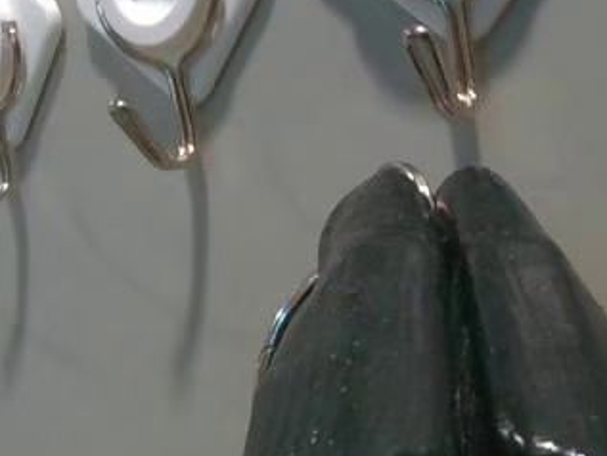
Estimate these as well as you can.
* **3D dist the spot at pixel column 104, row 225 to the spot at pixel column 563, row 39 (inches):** 5
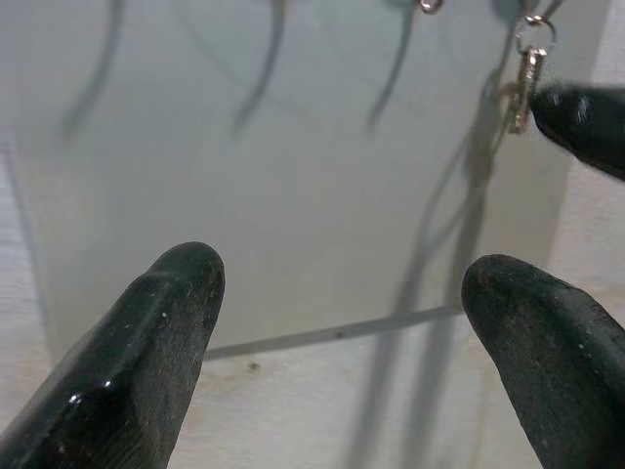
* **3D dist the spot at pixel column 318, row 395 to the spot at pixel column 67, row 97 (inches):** 8
